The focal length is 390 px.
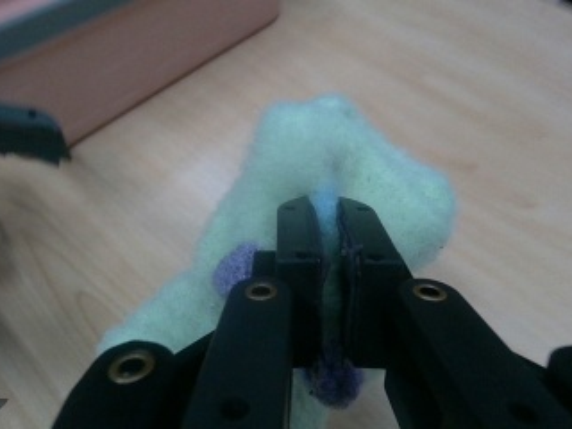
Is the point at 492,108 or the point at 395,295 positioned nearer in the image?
the point at 395,295

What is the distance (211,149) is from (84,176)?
8.0 cm

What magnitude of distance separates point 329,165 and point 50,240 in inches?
7.25

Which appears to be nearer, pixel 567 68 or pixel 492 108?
pixel 492 108

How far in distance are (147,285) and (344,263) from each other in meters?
0.149

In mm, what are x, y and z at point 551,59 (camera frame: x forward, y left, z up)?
(327, -224, 131)

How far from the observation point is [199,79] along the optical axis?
0.291 meters

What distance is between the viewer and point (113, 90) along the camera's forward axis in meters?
0.246

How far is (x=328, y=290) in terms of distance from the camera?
8.8cm

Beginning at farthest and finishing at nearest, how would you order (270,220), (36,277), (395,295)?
(36,277) → (270,220) → (395,295)

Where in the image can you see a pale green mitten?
(361,168)

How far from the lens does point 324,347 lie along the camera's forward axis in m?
0.084

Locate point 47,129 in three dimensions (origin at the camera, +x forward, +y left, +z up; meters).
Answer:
(0.148, 0.092, 0.033)

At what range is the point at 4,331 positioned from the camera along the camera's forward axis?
188 millimetres

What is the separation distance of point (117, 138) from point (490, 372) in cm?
25.8

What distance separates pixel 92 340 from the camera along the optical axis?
18.9cm

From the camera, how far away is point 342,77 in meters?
0.300

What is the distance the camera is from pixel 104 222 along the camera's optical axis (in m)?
0.223
